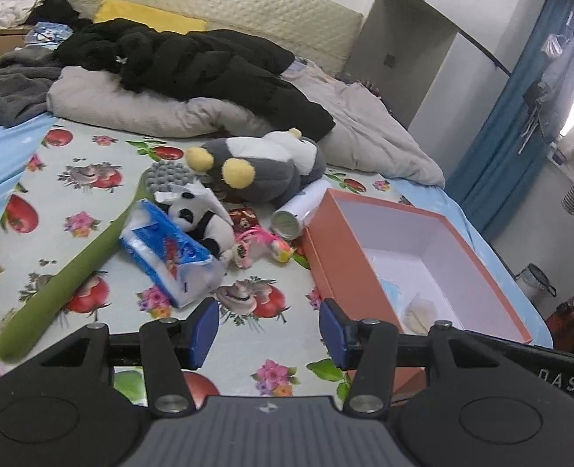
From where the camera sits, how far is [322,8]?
1.727 m

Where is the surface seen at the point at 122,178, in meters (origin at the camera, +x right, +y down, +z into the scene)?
(-0.302, -0.101, 0.550)

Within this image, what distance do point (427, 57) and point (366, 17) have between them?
1.616ft

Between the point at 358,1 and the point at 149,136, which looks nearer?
the point at 149,136

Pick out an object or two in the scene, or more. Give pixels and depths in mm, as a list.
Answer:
- grey penguin (266, 163): 568 mm
- fruit-print bed sheet (95, 172): 530 mm
- blue tissue pack (165, 257): 426 mm
- panda toy (196, 220): 462 mm

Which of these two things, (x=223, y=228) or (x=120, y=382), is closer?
(x=120, y=382)

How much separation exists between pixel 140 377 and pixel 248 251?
26.4 centimetres

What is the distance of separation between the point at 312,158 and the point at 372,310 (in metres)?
0.393

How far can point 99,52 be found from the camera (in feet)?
2.355

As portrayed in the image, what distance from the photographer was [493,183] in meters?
2.115

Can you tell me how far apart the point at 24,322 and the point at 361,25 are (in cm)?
234.9

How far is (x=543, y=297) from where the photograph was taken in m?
1.796

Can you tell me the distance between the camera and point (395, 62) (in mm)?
2119

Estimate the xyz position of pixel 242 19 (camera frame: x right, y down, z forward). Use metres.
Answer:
(-0.250, -1.280, 1.667)

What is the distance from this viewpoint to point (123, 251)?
0.437 m

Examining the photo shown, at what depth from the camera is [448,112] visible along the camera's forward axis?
201.9cm

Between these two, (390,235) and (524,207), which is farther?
(524,207)

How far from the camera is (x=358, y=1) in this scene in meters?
1.817
